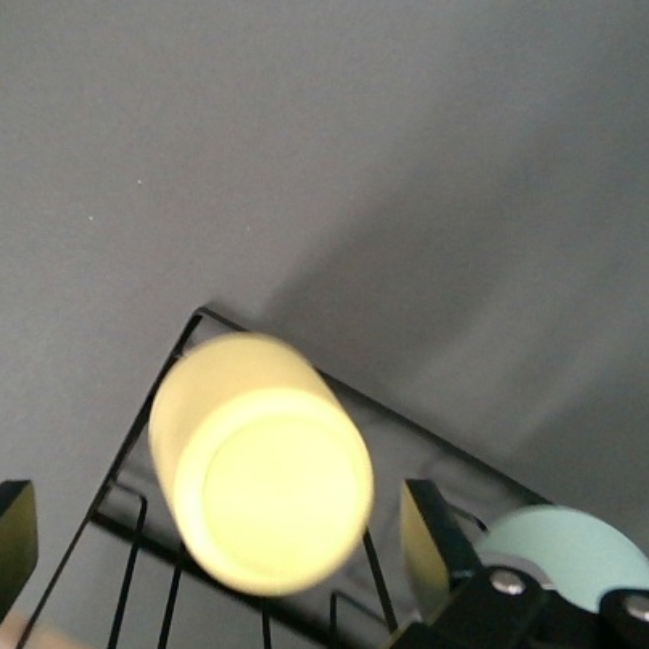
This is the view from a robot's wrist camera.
From the viewpoint of this photo, the yellow cup is 178 millimetres away.
For the yellow cup, the width is 58 millimetres.
